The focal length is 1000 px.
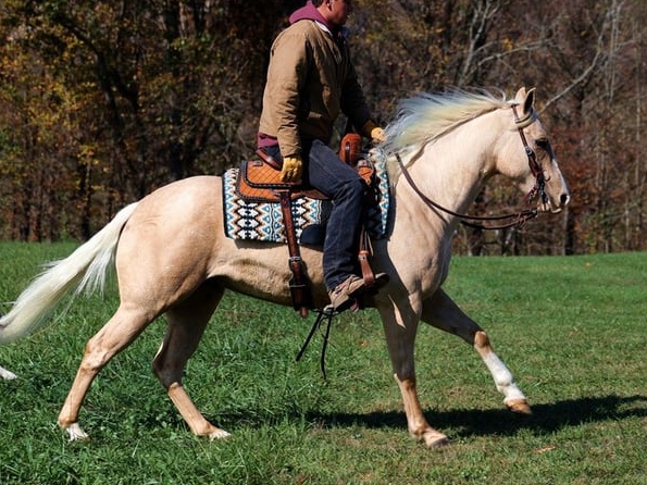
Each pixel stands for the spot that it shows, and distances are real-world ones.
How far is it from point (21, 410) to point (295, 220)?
259cm

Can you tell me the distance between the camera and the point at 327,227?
686cm

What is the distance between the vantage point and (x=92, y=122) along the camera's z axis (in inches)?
1249

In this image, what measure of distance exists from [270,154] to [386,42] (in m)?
26.3

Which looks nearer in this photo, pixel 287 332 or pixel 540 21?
pixel 287 332

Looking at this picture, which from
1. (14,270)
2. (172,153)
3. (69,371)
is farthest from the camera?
(172,153)

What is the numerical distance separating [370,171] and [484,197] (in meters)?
25.0

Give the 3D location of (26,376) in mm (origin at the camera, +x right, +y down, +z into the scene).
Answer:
(-2539, 1148, 8526)

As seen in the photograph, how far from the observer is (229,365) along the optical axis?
9.25 meters

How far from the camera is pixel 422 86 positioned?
1281 inches

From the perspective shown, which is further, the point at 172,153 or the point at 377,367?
the point at 172,153

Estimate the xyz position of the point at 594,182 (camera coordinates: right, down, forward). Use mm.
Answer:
(9294, -2072, 34465)

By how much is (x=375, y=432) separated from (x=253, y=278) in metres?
1.45

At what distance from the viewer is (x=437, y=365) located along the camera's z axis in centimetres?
1002

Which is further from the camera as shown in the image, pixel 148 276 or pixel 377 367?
pixel 377 367

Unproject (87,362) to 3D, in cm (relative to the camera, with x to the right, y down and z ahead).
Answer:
(-163, 83, 688)

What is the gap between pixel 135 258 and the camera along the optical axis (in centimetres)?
691

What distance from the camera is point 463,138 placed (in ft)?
24.5

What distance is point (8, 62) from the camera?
3187cm

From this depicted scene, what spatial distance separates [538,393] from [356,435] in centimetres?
238

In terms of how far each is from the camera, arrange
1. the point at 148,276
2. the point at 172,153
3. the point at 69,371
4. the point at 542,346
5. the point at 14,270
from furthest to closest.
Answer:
the point at 172,153 > the point at 14,270 > the point at 542,346 > the point at 69,371 > the point at 148,276

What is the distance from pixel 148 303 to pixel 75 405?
847mm

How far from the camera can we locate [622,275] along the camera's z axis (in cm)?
1886
